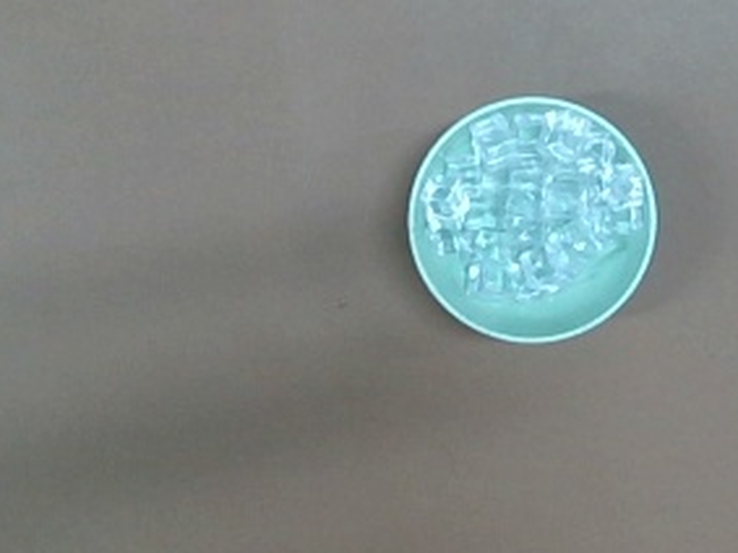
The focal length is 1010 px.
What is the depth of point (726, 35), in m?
0.584
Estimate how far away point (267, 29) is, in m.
0.582
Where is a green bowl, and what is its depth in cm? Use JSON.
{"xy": [582, 306], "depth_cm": 56.1}
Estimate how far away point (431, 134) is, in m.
0.591
